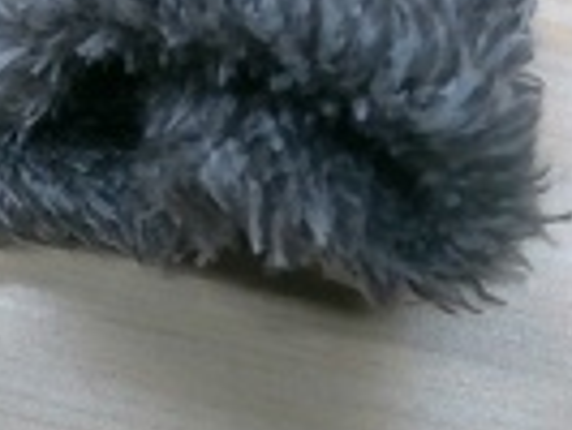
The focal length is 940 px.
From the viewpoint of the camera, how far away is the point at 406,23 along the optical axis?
7.9cm

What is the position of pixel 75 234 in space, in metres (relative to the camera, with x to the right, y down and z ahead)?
(-0.023, 0.002, 0.102)

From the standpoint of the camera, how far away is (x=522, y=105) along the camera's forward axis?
7.9 centimetres

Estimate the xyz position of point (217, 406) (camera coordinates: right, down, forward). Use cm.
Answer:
(-0.8, 2.1, 10.3)

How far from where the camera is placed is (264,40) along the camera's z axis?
0.078 meters

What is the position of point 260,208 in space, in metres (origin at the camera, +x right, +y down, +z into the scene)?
(-0.002, 0.000, 0.082)

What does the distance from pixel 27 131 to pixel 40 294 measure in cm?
2.1

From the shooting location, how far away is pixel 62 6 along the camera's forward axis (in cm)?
8.0

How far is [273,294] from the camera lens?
0.364 feet

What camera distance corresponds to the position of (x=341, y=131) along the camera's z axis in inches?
3.30

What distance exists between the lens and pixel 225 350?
0.107 m

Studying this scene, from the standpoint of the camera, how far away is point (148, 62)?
84 mm

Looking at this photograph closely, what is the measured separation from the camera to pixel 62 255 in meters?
0.106

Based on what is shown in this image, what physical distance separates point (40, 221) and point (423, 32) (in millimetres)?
45

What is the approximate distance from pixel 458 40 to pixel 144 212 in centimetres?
3.7
